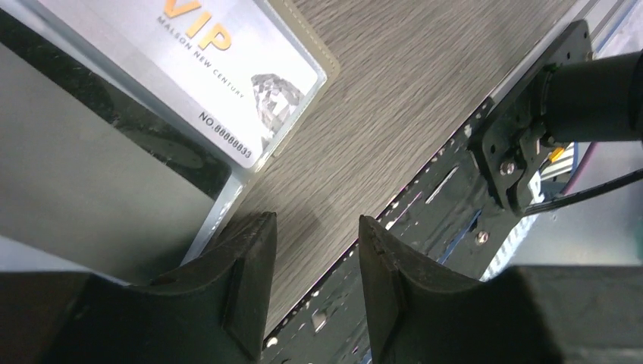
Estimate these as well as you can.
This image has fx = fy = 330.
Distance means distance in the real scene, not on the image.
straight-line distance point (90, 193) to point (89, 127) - 2 centimeters
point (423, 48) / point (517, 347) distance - 20 centimeters
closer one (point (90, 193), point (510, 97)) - Point (90, 193)
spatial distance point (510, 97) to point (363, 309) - 19 centimeters
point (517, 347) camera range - 3 centimeters
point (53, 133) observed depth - 11 centimeters
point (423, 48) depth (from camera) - 20 centimeters
